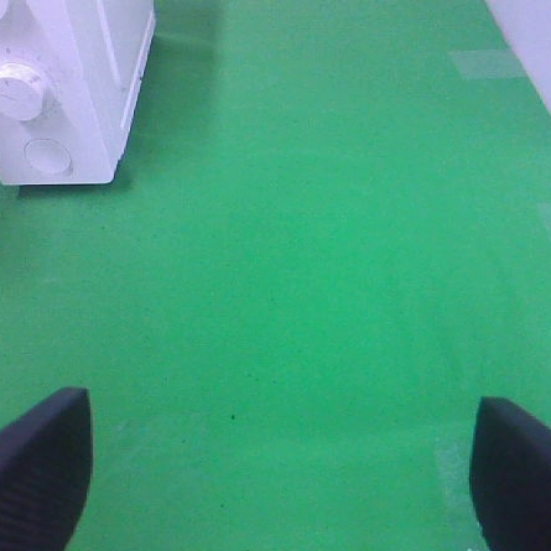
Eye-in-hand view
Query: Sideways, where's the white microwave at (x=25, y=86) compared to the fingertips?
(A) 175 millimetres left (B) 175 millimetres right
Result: A
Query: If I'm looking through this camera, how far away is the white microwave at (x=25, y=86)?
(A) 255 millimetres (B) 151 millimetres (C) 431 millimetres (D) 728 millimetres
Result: C
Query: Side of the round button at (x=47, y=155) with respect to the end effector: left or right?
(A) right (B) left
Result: B
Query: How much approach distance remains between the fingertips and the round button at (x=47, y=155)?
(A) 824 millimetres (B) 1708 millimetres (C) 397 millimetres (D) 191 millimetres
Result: C
